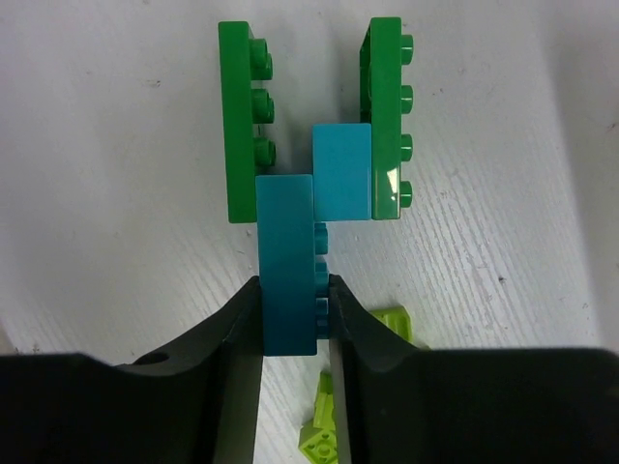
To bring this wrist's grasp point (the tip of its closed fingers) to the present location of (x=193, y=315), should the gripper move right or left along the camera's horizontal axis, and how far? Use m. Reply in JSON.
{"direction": "left", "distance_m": 0.046}

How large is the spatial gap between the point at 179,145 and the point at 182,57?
0.034 metres

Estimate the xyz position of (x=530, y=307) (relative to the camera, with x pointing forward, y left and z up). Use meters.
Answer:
(0.160, -0.092, -0.031)

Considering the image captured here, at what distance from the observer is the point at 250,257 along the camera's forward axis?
0.529 ft

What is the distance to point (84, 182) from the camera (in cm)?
15.9

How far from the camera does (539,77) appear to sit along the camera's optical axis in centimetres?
14.5

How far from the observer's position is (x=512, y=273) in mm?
158

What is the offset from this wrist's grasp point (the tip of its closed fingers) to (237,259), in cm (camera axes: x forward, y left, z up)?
(1.2, 2.6, 0.9)

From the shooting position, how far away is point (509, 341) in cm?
16.3

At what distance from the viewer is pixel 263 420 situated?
0.566ft

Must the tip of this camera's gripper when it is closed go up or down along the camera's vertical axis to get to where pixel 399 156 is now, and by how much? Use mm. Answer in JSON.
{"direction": "up", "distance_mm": 44}

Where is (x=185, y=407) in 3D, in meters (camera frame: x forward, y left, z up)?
(0.052, 0.017, -0.024)

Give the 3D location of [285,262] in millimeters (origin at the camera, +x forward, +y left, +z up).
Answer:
(127, 9, -9)

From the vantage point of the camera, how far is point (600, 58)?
0.470 feet

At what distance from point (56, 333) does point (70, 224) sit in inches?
1.99

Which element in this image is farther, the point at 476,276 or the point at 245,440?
the point at 476,276

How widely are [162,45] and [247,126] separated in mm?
62

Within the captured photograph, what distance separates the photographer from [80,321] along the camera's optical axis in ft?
0.554

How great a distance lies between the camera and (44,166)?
0.521ft

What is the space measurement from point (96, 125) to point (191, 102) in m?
0.041

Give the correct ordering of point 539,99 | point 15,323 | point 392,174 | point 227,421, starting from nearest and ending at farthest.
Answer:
point 227,421 → point 392,174 → point 539,99 → point 15,323

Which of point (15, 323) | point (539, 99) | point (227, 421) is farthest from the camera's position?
point (15, 323)

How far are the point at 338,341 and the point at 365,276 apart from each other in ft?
0.253

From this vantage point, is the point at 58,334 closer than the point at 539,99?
No

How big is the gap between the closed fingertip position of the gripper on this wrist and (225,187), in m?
0.050

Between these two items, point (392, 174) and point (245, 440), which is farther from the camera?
point (392, 174)

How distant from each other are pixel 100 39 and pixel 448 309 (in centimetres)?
17.9
